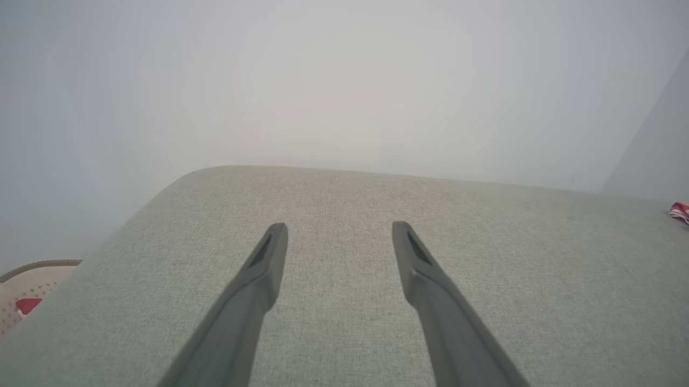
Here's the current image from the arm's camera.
1. In this picture, how far from the camera is the spot at (223,234) (meters)? Return JSON.
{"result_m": 0.306}
2. Could you estimate how far the spot at (631,287) is from the camera (meters)? Return JSON.
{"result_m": 0.255}
3. Would you say the spot at (160,109) sits under 0.4 m away from the camera? Return JSON.
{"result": false}
4. Could you estimate how far the spot at (137,235) is from the camera (meters)? Return JSON.
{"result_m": 0.307}
5. Not the pixel distance, the real one: how far is the spot at (526,42) from the spot at (137,235) (meters)? Return JSON.
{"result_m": 0.733}
6. how far the spot at (160,109) from the spot at (223,234)
Report lengths in meters. Return JSON.
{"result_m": 0.470}
